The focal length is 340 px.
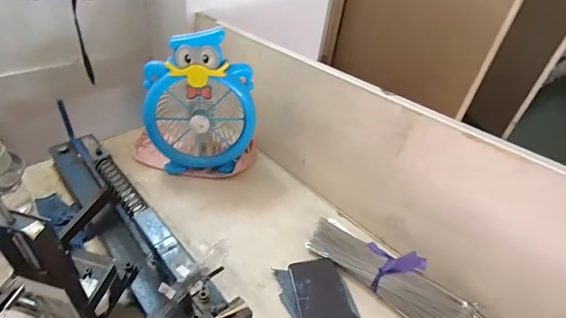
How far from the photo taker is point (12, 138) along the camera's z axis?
0.964 meters

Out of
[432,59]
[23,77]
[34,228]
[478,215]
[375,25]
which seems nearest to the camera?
[34,228]

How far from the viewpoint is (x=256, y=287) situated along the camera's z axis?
57.0 centimetres

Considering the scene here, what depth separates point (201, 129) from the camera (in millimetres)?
687

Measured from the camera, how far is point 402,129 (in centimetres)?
56.7

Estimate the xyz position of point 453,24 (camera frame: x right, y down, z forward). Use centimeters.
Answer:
(55.6, -44.8, 122.1)

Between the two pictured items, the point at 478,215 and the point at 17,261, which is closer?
the point at 17,261

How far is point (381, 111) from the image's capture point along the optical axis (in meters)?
0.576

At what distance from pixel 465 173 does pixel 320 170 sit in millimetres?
277

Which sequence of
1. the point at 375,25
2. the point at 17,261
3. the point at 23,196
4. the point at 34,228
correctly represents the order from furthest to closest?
the point at 375,25 → the point at 23,196 → the point at 17,261 → the point at 34,228

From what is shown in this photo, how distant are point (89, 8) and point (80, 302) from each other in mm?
947

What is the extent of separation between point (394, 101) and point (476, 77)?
0.807 metres

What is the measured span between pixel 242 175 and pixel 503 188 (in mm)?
481

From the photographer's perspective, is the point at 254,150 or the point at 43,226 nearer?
the point at 43,226

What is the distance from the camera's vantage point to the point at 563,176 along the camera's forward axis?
44.5cm

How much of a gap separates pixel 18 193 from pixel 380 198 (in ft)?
2.308

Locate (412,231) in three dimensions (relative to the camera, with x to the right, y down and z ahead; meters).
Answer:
(0.221, 0.127, 0.624)

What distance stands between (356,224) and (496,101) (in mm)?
2153

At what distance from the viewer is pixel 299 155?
751mm

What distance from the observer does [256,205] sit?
2.360 ft

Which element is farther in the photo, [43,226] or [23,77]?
[23,77]

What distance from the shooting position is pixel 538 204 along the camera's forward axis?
470 millimetres

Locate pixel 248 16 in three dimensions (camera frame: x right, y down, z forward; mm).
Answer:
(-103, -416, 1001)
